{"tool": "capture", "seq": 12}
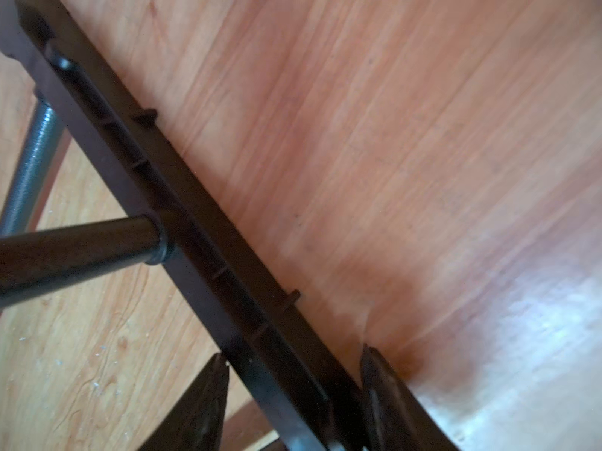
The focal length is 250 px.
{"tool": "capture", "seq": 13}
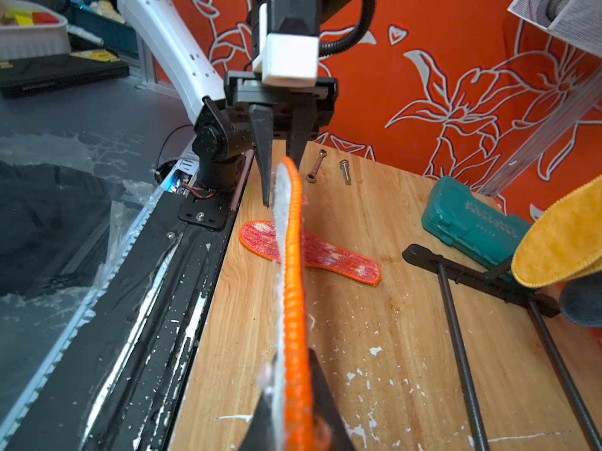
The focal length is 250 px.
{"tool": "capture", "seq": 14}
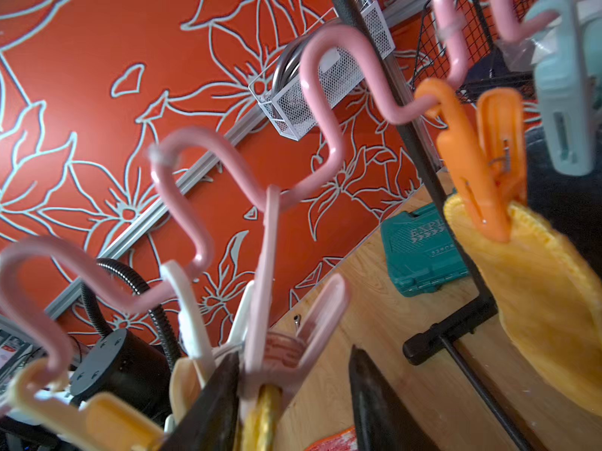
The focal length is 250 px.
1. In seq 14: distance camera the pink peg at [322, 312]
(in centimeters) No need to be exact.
11
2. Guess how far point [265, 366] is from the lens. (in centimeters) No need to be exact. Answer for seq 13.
30
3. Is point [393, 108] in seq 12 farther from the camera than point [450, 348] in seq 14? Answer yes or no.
No
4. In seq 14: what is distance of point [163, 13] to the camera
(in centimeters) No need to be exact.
48
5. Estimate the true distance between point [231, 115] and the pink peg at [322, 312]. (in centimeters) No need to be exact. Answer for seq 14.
56
